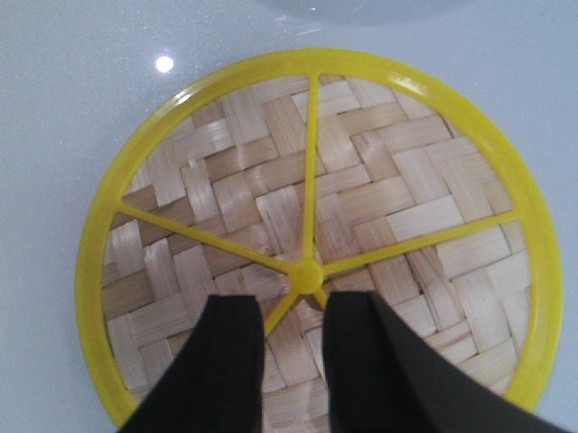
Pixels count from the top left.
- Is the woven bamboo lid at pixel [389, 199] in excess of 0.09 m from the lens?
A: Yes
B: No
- A
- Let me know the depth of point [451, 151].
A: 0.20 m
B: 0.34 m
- A
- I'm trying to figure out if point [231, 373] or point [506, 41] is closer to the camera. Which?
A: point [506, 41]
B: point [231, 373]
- B
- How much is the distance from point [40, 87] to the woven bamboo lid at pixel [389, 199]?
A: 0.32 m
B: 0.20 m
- B
